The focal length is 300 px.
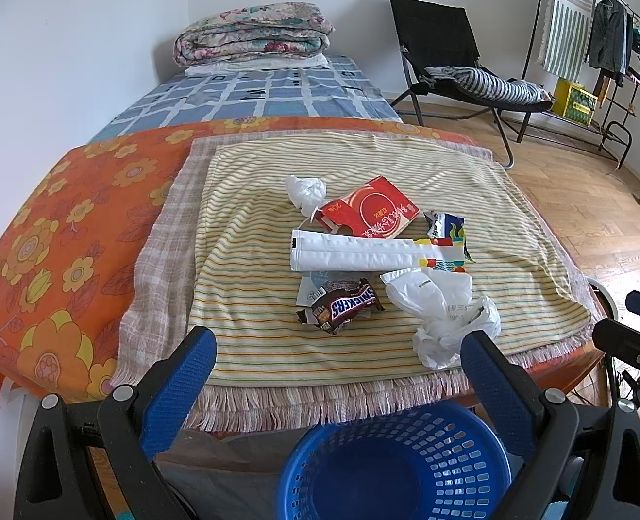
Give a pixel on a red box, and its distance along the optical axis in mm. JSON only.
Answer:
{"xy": [368, 213], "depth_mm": 358}

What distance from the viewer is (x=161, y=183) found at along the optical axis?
0.470 metres

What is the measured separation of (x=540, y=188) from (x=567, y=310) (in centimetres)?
117.0

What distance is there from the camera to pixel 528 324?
0.300 metres

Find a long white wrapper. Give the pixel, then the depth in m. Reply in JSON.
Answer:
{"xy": [373, 256], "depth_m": 0.305}

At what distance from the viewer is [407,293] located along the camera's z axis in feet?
0.938

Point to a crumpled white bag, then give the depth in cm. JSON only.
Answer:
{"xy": [442, 315], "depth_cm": 26.2}

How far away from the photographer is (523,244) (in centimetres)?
39.5

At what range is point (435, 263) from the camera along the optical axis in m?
0.319

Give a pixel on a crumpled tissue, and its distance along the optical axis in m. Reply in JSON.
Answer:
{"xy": [303, 191], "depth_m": 0.389}

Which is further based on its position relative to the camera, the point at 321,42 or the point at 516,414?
the point at 321,42

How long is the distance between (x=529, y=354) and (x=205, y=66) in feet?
4.961

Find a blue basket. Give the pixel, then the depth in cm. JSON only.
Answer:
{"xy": [395, 483], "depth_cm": 40.1}

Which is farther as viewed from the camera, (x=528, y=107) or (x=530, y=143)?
(x=530, y=143)

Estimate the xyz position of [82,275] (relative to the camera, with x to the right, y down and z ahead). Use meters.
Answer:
(-0.342, 0.027, 0.330)

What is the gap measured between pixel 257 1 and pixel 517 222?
6.046 ft

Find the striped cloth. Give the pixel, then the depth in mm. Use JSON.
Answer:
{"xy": [257, 328], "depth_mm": 290}

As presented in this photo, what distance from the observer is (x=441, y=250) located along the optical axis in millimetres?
330

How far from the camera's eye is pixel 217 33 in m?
0.999

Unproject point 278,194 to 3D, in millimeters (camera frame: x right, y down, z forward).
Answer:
(-61, -94, 427)

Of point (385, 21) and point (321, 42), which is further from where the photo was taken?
point (385, 21)

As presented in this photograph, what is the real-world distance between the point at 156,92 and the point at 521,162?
1860 mm

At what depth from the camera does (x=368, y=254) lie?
0.305 m
